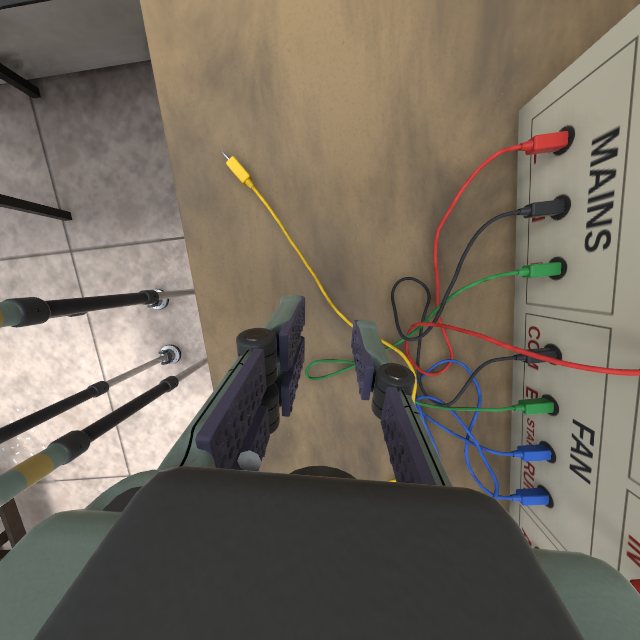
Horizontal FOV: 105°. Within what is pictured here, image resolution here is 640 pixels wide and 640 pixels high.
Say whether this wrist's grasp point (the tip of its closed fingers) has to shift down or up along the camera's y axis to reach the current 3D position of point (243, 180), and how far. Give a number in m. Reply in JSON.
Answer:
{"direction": "up", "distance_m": 0.168}

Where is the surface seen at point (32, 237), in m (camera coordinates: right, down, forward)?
(-1.341, -0.385, 1.143)

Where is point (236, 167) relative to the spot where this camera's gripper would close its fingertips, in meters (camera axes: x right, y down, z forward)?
(-0.096, -0.181, 0.136)

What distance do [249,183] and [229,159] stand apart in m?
0.031

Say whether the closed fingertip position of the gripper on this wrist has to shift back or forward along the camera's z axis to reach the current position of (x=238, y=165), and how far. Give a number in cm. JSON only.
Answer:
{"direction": "forward", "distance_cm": 13.6}

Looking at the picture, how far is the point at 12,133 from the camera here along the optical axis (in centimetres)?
107.0

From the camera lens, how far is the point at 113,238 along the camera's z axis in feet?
3.707

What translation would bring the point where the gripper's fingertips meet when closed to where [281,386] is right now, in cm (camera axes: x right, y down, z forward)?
(-2.1, 1.5, -2.4)

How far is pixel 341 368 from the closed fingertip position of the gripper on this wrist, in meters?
0.191

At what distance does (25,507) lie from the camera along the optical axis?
55.24 inches

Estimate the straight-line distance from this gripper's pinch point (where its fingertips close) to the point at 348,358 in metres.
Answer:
0.186

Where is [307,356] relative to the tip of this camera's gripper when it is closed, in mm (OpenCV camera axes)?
(-20, 32, 182)

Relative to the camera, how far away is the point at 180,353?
1199 mm

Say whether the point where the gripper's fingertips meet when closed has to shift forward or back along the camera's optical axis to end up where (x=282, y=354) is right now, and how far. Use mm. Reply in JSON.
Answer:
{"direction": "back", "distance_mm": 32}

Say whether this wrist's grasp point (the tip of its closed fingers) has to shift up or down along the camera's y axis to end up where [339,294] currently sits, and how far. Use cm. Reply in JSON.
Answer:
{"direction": "up", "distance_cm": 4.6}

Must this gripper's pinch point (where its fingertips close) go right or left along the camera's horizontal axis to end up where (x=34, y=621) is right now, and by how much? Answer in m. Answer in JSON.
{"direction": "left", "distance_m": 0.035}

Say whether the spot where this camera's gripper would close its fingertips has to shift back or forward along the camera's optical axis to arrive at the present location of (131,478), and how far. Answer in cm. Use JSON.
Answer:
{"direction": "back", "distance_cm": 8.9}

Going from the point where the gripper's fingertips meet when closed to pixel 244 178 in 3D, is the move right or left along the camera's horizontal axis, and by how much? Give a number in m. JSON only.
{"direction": "left", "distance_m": 0.087}
